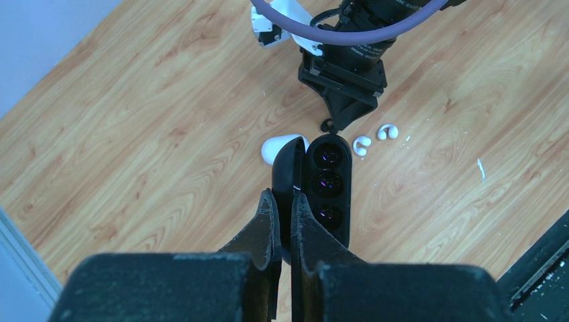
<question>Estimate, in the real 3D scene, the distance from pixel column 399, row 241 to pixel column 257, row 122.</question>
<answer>Roughly 263 mm in a straight line.</answer>
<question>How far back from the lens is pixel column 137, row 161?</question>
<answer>Roughly 448 mm.</answer>
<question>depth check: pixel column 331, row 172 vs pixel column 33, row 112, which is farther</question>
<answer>Probably pixel column 33, row 112.</answer>
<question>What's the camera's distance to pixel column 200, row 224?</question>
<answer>It's 428 mm away.</answer>
